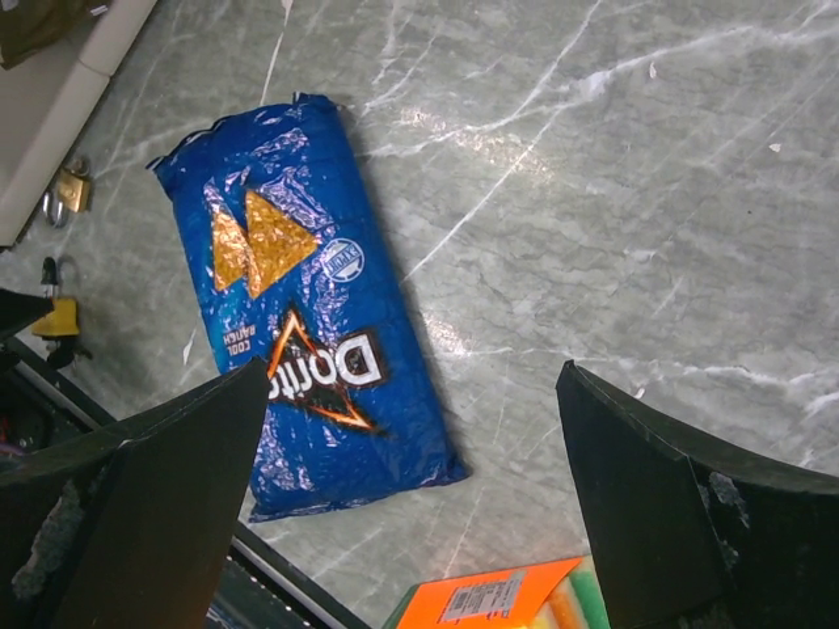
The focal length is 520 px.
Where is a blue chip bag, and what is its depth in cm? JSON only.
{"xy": [290, 267], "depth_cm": 35.7}
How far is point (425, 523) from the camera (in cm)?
38.2
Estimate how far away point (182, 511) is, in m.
0.100
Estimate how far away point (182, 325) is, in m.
0.458
